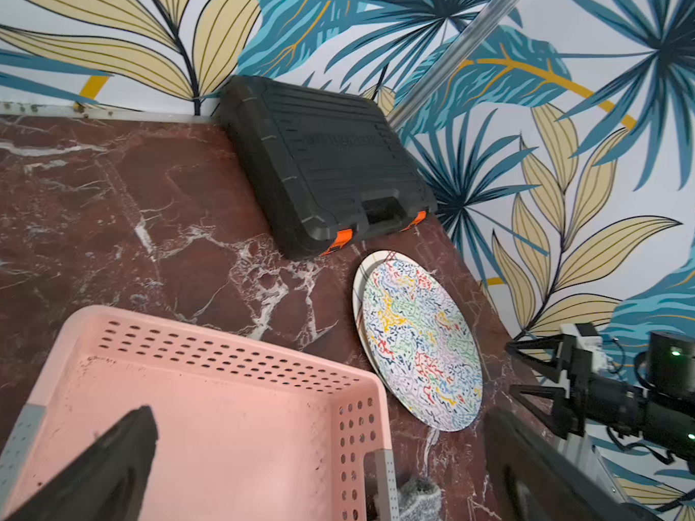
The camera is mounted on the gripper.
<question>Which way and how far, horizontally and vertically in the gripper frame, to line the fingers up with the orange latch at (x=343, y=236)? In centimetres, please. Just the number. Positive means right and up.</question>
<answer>[3.7, -14.2]</answer>
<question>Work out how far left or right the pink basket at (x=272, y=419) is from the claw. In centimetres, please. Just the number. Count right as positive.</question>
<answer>-4.7</answer>
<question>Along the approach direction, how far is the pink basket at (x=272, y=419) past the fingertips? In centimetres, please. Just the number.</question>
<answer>17.7</answer>
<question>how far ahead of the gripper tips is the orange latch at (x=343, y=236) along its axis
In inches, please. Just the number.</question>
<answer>14.5</answer>
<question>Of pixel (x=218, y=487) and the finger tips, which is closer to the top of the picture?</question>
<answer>The finger tips</answer>
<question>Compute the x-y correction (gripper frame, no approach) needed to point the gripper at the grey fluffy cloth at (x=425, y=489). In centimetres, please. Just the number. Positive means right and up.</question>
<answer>[12.8, -35.3]</answer>
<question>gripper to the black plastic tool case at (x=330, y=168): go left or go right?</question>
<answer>right</answer>
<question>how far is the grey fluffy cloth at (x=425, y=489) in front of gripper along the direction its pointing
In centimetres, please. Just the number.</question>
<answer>16.8</answer>
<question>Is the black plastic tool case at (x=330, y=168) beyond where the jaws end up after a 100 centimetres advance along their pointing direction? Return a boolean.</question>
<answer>False</answer>
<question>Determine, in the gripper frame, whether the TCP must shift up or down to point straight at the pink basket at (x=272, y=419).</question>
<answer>down</answer>
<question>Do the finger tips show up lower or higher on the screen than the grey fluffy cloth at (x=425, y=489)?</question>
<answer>Higher</answer>
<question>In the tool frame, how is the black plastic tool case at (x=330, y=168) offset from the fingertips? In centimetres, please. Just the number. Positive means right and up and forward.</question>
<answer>[2.0, -7.3, 44.3]</answer>
